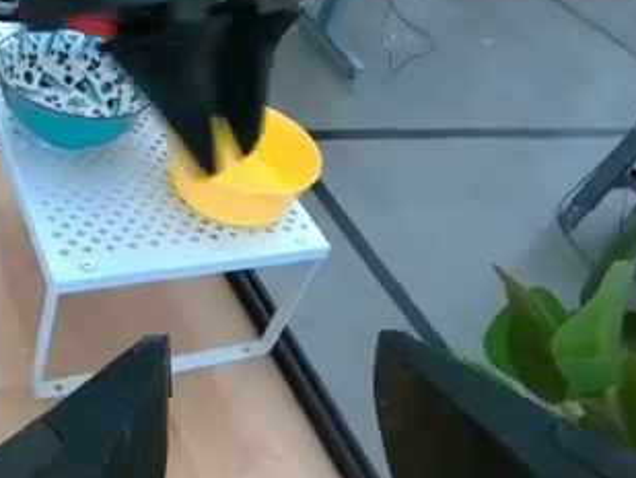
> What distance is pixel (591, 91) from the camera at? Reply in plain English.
Looks like 4.14 metres.
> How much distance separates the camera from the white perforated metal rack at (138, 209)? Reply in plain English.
Close to 0.47 metres.
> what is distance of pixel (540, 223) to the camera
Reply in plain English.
It's about 2.79 metres away.
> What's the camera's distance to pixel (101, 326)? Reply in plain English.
About 0.55 metres.
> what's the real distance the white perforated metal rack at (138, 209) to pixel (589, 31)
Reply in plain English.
I'd say 5.13 metres.
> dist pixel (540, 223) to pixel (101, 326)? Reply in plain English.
Best guess: 2.48 metres.
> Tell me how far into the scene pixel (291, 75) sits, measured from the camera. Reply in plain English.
I'd say 2.94 metres.
